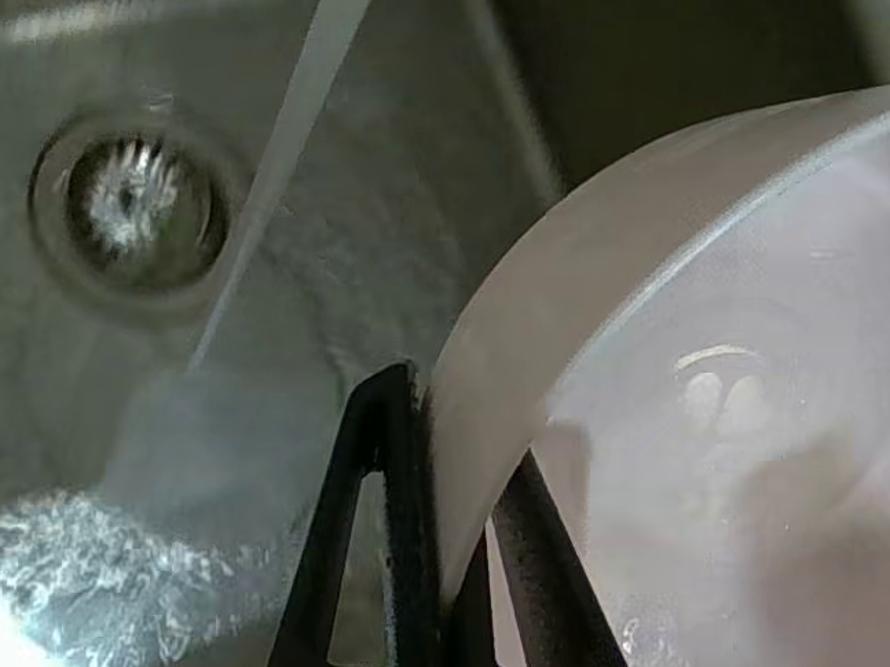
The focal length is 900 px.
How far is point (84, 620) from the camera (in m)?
0.433
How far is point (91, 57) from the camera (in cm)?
47.0
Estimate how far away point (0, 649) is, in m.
0.419
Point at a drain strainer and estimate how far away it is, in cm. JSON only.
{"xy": [134, 178], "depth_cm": 46.9}
